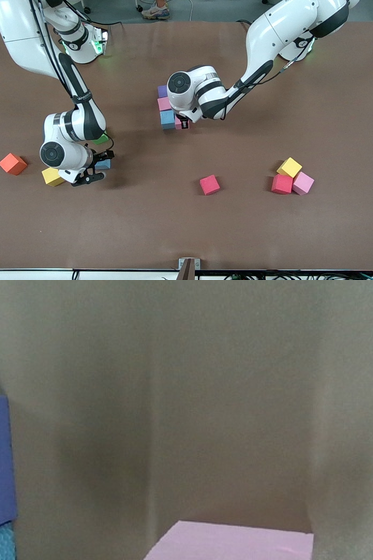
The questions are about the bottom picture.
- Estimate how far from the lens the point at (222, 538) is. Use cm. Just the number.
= 16.3
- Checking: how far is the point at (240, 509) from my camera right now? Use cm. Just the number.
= 18.3
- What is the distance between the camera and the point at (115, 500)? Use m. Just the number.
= 0.201
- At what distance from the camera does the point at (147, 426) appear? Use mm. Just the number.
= 195
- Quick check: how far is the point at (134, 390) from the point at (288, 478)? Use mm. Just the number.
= 80
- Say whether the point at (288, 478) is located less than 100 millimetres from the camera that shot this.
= No.
